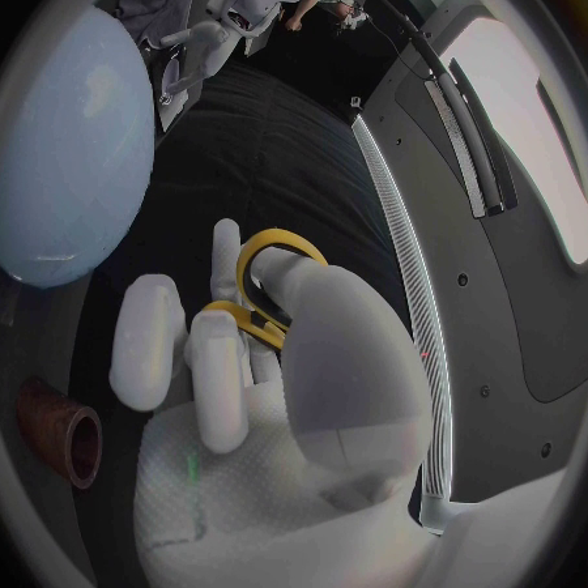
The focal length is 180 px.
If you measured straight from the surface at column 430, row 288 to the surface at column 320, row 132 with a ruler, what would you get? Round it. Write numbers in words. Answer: One hundred fifty-six centimetres.
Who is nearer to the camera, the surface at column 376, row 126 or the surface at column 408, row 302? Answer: The surface at column 408, row 302.
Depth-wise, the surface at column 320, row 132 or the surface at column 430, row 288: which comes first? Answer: The surface at column 430, row 288.
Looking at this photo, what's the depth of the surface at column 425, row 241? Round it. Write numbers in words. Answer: One hundred twenty-three centimetres.
